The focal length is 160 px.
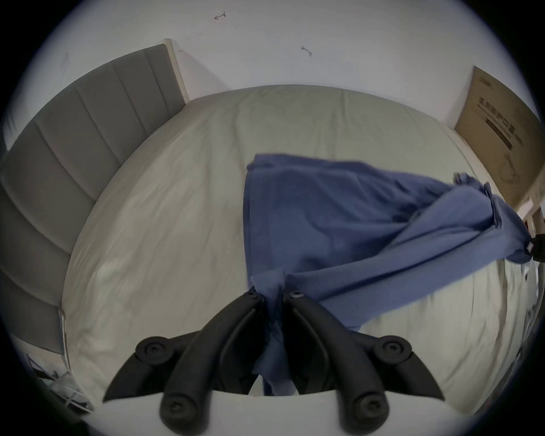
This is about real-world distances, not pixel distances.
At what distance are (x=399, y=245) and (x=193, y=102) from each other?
2.844 ft

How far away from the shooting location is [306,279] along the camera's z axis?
130 mm

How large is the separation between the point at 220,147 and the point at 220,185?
0.104m

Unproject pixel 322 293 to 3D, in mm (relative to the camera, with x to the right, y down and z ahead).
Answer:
(43, 65, 127)

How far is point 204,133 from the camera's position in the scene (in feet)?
1.029

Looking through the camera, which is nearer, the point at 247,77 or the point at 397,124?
the point at 397,124

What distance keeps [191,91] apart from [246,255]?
34.42 inches

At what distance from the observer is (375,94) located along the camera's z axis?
486 millimetres

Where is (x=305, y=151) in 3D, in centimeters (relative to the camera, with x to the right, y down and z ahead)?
(5.2, -10.6, 23.8)

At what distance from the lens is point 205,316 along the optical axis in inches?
4.90

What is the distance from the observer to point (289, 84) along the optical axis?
1.767 ft

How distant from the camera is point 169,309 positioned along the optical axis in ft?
0.418

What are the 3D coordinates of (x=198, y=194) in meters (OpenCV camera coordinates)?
(-0.102, -0.034, 0.207)

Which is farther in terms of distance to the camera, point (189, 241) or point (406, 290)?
point (189, 241)

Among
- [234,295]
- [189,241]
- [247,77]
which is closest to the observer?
[234,295]

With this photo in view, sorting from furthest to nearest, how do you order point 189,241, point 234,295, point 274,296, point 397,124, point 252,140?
point 397,124 > point 252,140 > point 189,241 > point 234,295 > point 274,296

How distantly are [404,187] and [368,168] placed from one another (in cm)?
6.2

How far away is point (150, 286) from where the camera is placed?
141 mm

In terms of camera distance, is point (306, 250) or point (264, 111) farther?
point (264, 111)

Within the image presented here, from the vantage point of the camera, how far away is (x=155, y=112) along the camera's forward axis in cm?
41.7

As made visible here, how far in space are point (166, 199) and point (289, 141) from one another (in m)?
0.222

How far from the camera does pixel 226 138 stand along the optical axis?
283 mm

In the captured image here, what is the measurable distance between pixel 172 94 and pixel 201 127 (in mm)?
418
